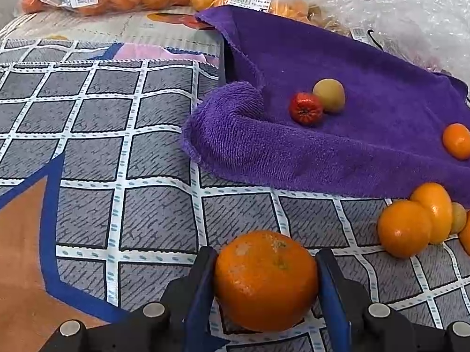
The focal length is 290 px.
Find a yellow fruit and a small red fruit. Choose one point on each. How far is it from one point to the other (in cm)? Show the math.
Yellow fruit: pixel (329, 89), depth: about 21.1 cm
Small red fruit: pixel (306, 107), depth: about 19.2 cm
Difference across the image: about 3.0 cm
Depth difference = 21.1 - 19.2 = 1.9 cm
Total distance = sqrt(difference across the image^2 + depth difference^2) = sqrt(3.0^2 + 1.9^2) = 3.6 cm
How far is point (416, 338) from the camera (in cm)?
6.6
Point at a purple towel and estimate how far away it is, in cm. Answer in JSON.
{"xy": [381, 148], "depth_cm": 15.8}
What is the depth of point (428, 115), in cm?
29.5
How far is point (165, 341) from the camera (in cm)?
6.5
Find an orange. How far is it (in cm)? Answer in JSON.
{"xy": [264, 272], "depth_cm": 9.5}
